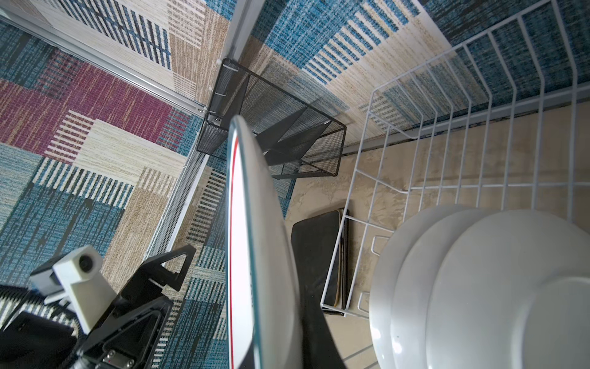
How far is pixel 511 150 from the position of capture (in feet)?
0.949

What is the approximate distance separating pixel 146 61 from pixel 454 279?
75.5 cm

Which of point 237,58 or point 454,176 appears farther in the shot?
point 237,58

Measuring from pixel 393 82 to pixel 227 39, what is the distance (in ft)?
0.974

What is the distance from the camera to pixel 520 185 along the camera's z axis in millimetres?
263

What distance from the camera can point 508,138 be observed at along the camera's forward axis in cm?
29.6

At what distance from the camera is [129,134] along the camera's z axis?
650 millimetres

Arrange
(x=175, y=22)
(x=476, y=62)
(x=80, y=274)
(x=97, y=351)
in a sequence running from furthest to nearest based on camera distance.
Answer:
(x=175, y=22) → (x=476, y=62) → (x=80, y=274) → (x=97, y=351)

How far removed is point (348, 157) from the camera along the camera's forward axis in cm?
59.6

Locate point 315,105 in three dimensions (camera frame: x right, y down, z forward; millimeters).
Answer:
(59, -180, 521)

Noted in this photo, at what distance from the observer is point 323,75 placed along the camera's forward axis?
16.60 inches

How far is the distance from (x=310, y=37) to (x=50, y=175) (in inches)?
29.61

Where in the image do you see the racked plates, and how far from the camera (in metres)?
[511, 287], 0.142 metres

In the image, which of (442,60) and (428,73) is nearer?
(442,60)

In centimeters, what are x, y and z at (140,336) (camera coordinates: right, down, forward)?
(-16.2, 15.5, 22.1)

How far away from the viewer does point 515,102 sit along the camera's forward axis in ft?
0.999

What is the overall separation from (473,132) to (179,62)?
2.106 ft

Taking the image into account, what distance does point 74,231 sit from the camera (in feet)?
1.908
